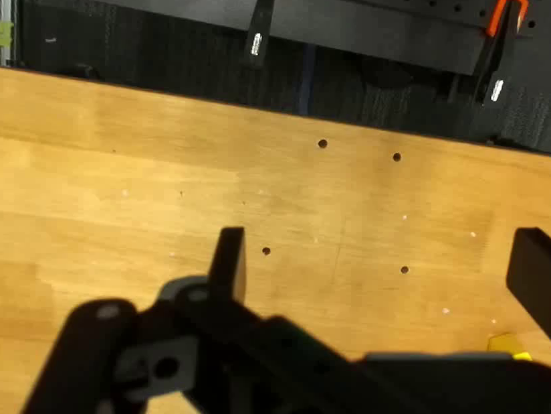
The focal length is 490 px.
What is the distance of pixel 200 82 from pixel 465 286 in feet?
2.982

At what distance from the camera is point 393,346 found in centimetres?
59.7

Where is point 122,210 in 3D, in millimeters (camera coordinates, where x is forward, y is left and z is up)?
(539, 166, -3)

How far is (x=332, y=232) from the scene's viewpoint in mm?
551

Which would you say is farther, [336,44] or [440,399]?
[336,44]

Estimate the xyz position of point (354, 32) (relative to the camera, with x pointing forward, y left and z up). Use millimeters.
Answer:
(490, -79, 175)

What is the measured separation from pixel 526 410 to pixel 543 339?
605 millimetres

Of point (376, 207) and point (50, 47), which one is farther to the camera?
point (50, 47)

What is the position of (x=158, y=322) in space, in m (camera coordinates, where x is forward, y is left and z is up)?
(0.112, 0.026, -0.026)

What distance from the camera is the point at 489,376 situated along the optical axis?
0.293 feet

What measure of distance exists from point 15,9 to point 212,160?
2.869 ft

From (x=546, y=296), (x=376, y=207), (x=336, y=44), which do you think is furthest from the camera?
(x=376, y=207)

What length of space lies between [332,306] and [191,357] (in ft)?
1.575

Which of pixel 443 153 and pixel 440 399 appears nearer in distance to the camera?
pixel 440 399

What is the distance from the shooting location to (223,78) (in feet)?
4.154

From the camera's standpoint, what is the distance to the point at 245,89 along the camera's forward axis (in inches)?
50.28

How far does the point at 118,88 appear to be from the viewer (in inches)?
19.84

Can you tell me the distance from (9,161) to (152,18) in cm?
81.0

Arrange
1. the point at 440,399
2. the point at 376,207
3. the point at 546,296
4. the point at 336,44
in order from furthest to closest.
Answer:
1. the point at 376,207
2. the point at 336,44
3. the point at 546,296
4. the point at 440,399

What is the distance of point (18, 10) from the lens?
1.156 metres

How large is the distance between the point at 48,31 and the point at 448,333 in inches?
45.10

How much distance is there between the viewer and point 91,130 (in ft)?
1.686

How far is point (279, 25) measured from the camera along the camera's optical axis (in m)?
0.486
